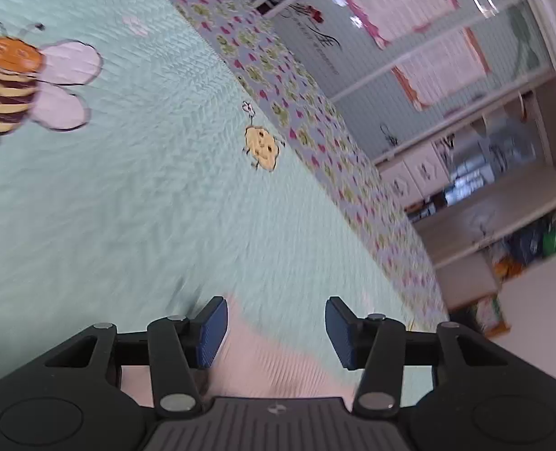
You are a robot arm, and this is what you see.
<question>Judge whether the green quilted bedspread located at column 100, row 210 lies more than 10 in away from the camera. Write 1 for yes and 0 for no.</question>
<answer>0</answer>
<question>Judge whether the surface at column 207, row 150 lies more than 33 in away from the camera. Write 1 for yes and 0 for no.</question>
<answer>0</answer>
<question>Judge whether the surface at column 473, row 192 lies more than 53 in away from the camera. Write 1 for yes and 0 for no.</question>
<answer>1</answer>
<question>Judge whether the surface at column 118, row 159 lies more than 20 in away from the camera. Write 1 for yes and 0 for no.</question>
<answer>0</answer>
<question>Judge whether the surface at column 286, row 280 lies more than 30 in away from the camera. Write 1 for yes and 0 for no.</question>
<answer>0</answer>
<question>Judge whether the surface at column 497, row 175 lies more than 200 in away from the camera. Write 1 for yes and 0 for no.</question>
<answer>0</answer>
